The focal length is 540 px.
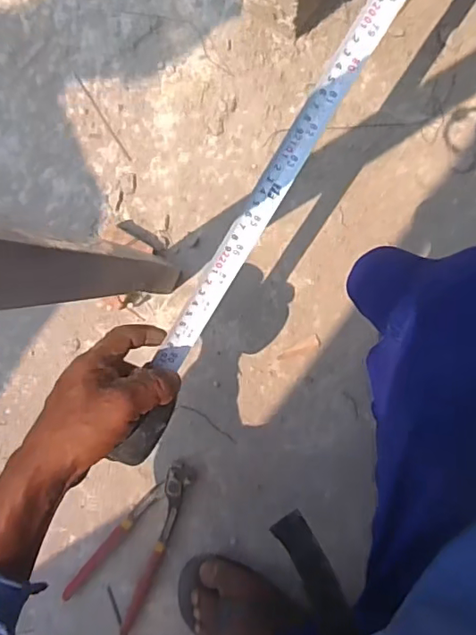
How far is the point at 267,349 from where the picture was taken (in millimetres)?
622

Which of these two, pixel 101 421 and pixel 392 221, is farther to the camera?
pixel 392 221

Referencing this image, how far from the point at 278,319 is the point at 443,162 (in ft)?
0.817

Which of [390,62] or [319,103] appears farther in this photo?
[390,62]

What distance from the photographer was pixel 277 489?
62.8 centimetres

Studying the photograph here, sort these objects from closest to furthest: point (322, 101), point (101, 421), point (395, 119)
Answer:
point (101, 421), point (322, 101), point (395, 119)

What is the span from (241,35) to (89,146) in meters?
0.209

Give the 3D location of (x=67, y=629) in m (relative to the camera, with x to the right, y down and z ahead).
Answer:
(-0.204, 0.373, 0.638)

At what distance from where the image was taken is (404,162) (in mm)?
603

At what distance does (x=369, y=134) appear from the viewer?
0.599m

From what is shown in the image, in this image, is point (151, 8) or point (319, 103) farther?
point (151, 8)

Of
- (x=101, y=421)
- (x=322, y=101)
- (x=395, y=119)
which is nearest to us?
(x=101, y=421)

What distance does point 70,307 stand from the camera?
623 mm

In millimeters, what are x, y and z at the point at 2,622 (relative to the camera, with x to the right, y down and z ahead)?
(-142, 184, 320)

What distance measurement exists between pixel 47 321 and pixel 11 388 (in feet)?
0.301

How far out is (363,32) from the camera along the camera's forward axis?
0.369 metres

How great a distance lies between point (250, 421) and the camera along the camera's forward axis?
0.627 m

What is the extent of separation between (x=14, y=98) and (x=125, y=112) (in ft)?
0.427

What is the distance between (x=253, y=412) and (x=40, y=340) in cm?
26.3

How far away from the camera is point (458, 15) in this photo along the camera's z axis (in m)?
0.590

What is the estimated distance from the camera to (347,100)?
59.9cm

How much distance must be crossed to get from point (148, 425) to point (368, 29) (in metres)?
0.310

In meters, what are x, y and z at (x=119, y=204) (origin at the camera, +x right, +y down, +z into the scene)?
(-0.136, -0.129, 0.613)
